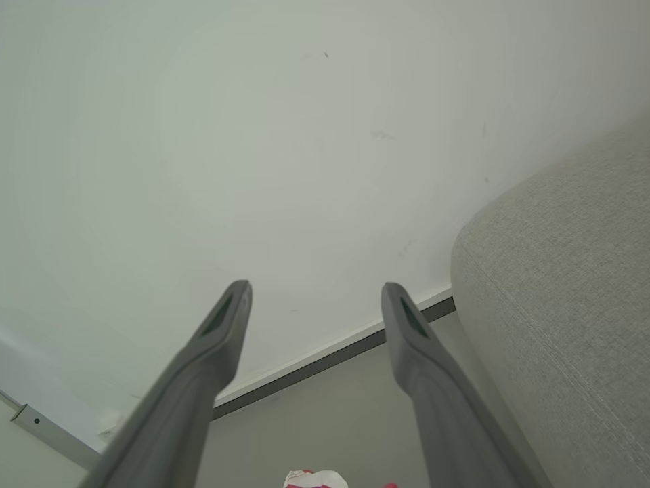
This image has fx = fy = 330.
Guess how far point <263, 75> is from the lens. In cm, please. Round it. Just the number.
57
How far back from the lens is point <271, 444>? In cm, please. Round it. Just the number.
74
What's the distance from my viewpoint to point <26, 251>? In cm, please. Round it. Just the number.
71
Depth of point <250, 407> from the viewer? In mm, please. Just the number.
895
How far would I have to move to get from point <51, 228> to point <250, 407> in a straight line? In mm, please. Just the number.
652
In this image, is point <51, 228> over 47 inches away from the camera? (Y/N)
N.
